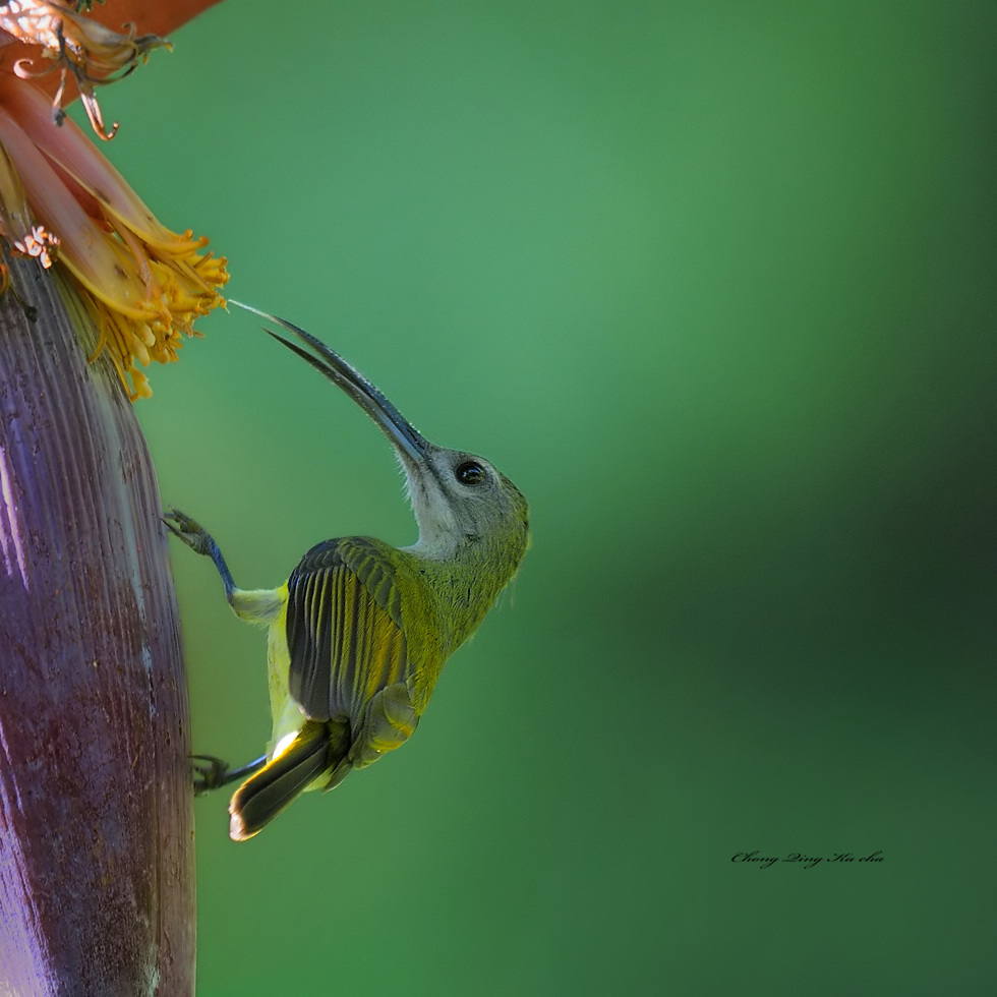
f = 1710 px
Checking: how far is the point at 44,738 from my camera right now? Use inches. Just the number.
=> 8.1
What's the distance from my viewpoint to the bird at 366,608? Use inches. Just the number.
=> 12.0
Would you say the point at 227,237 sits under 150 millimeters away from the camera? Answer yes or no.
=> No.
